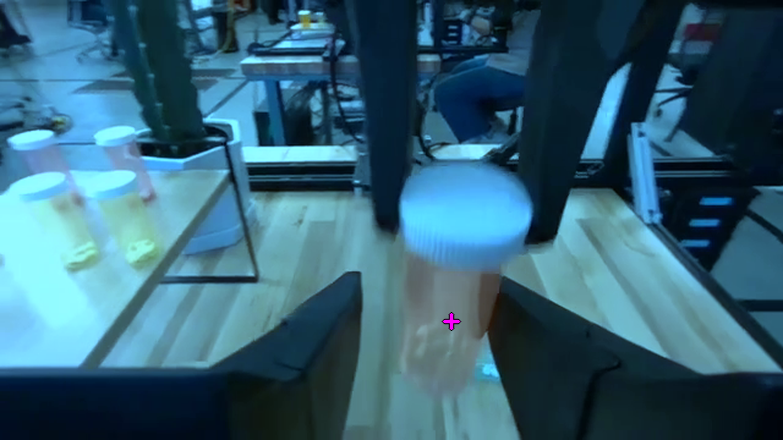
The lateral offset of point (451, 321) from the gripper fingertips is 0.3 cm right.
